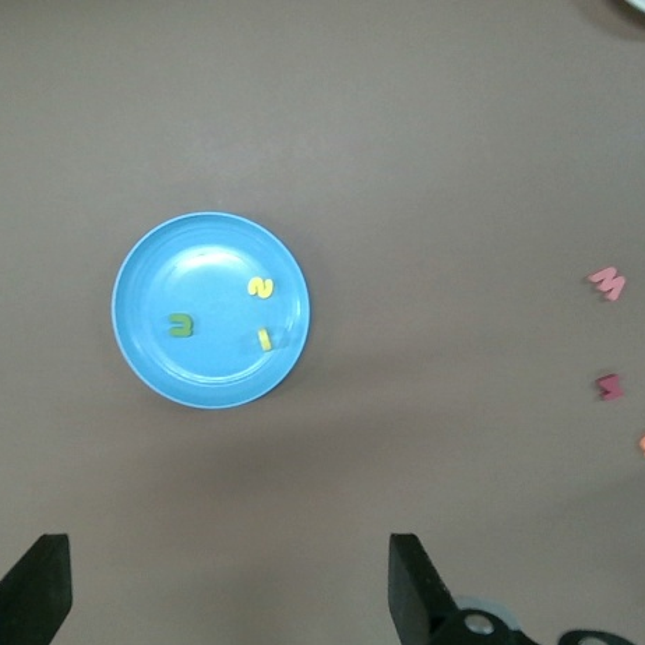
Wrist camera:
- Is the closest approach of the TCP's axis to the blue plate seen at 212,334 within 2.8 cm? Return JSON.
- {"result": false}
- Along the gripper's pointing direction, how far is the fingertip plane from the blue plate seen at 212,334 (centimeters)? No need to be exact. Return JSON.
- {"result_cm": 40}
